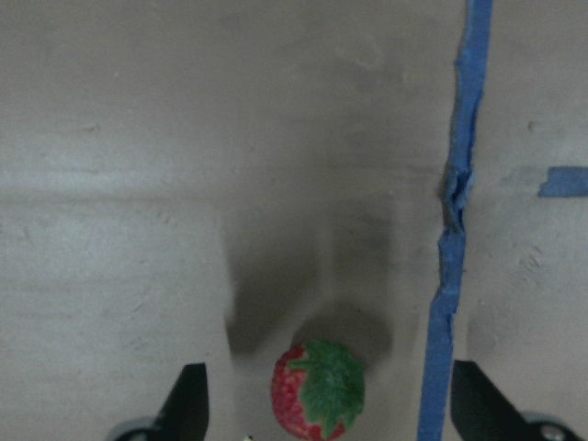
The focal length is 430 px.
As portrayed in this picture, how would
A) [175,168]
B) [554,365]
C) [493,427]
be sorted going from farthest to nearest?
[554,365], [175,168], [493,427]

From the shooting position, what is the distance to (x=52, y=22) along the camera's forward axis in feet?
0.41

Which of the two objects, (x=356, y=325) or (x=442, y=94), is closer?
(x=442, y=94)

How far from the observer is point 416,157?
5.35 inches

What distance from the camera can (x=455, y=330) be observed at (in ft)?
0.51

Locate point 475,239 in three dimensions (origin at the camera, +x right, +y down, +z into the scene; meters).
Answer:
(0.061, 0.006, 0.144)

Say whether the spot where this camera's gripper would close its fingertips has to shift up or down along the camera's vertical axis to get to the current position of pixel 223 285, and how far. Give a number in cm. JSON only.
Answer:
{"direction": "up", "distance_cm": 3.5}

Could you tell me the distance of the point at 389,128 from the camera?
0.13 meters

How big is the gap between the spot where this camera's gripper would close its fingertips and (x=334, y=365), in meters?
0.02

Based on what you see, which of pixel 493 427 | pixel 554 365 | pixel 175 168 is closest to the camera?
pixel 493 427

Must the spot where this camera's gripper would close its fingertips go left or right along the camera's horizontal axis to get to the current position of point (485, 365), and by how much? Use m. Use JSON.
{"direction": "right", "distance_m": 0.059}

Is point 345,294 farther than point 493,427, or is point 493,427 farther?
point 345,294

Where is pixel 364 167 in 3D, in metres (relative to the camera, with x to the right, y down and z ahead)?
(0.022, -0.017, 0.137)

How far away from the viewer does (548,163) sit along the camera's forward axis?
13.6cm

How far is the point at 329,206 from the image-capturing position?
141 mm

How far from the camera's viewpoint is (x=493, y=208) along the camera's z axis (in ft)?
0.46

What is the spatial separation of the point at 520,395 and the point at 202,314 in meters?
0.12

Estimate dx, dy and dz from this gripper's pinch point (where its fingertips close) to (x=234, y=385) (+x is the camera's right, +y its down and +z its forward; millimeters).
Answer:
(-35, 5, 2)

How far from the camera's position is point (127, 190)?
0.14m

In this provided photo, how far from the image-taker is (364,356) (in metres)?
0.16

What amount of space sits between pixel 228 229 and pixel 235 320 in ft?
0.11

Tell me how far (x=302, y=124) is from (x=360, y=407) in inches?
3.65

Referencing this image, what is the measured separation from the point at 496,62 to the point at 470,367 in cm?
9.6

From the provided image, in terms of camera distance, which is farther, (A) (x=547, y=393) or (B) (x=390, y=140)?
(A) (x=547, y=393)

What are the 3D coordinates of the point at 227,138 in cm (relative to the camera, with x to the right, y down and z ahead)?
(-2.2, -2.6, 13.4)

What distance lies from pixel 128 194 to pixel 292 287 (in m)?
0.06
